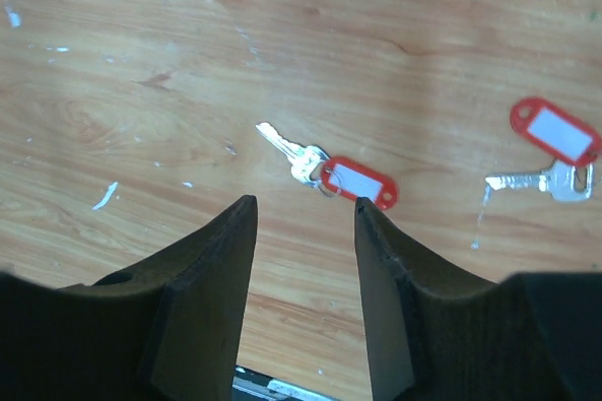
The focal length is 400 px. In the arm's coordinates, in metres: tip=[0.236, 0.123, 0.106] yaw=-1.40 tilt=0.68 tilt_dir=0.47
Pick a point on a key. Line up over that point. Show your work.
Key: at (306, 163)
Spot straight below the gripper: (346, 153)
Offset right in the image ≈ -0.025 m
Offset up in the image ≈ -0.009 m
Image right, in the arm's axes = (cos(yaw), sin(yaw)) = (cos(-1.40), sin(-1.40)) = (0.170, -0.985)
Image up, in the arm's axes = (-sin(yaw), cos(yaw)) = (0.985, 0.170)
Move = offset right × image right + offset up × image up = -0.025 × (0.170, -0.985) + (-0.009) × (0.985, 0.170) = (-0.013, 0.023) m
Goal = tip + move = (0.236, 0.123) + (-0.013, 0.023) = (0.223, 0.146) m
Length of the move = √((-0.013)² + 0.023²) = 0.026 m
Lined up already (within 0.02 m)? 0.026 ≥ 0.02, so no
